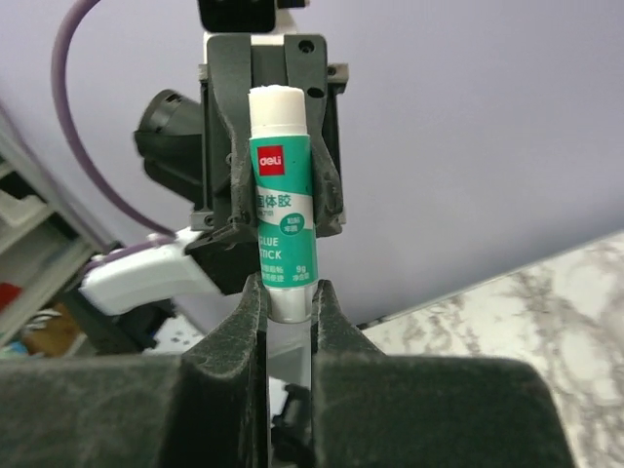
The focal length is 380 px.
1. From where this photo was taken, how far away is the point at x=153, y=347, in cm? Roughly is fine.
The point at x=153, y=347 is at a depth of 47 cm.
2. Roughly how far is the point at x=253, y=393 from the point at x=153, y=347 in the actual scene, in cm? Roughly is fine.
From the point at x=253, y=393 to the point at x=153, y=347 it is 45 cm.
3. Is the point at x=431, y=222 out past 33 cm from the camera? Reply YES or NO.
YES
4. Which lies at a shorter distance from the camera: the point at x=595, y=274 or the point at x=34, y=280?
Measured from the camera, the closer of the point at x=595, y=274 and the point at x=34, y=280 is the point at x=595, y=274.
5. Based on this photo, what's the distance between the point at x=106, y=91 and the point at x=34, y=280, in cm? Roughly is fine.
A straight line from the point at x=106, y=91 to the point at x=34, y=280 would be 217 cm long.
